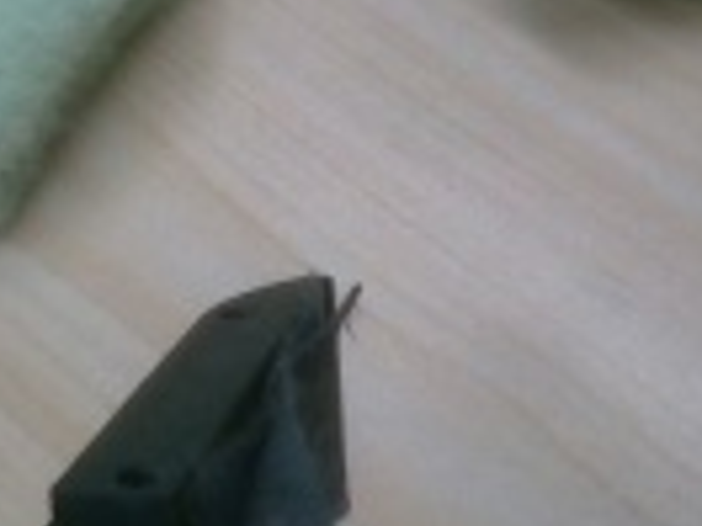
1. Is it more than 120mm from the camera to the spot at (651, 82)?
yep
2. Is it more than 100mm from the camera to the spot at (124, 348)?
yep
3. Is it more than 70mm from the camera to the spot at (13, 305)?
yep
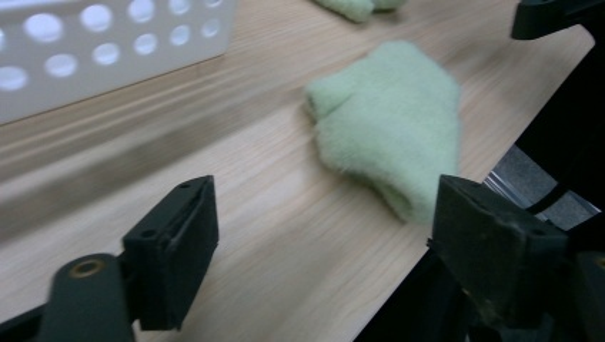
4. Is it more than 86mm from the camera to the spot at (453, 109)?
yep
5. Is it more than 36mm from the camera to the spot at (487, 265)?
yep
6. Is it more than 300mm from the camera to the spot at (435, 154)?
nope
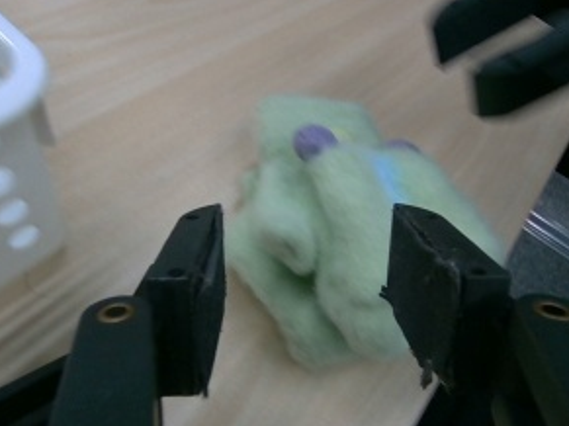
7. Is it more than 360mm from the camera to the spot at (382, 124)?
nope
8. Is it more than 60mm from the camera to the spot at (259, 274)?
yep
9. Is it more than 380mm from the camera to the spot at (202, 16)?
nope
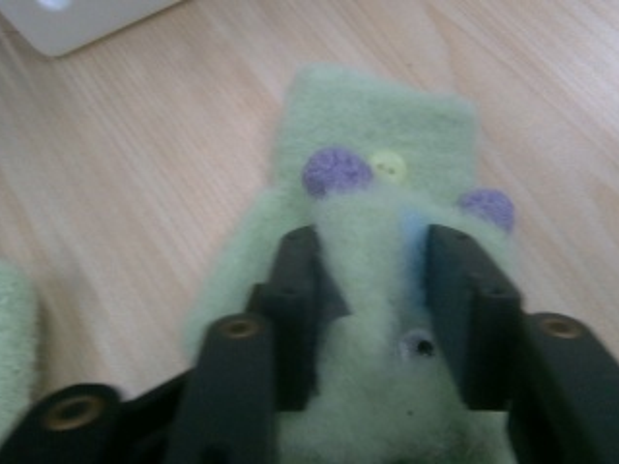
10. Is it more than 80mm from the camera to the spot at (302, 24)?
yep
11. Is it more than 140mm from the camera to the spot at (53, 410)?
nope
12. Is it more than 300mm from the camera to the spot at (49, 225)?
nope
